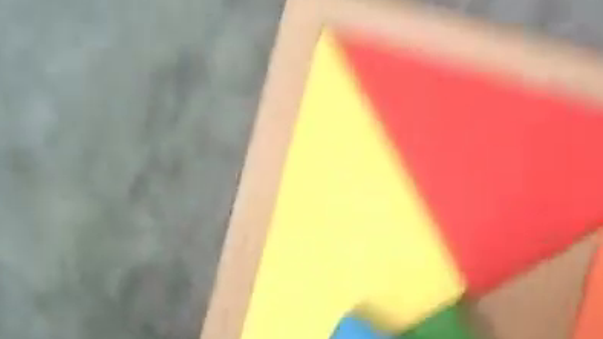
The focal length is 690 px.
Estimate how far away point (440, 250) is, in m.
0.174
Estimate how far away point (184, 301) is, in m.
0.181
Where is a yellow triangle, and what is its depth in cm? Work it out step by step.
Pixel: (355, 241)
Edges: (269, 229), (462, 279)
Size in the image = √((462 - 269)² + (279 - 229)²) = 199 px
Actual size ≈ 5.0 cm
Depth = focal length × actual size / size in the image = 690 × 5.0 / 199 = 17.3 cm
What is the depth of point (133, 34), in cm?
17.8
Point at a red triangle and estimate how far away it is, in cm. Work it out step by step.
Pixel: (518, 169)
Edges: (480, 290), (535, 90)
Size in the image = √((535 - 480)² + (290 - 90)²) = 207 px
Actual size ≈ 5.1 cm
Depth = focal length × actual size / size in the image = 690 × 5.1 / 207 = 17.0 cm
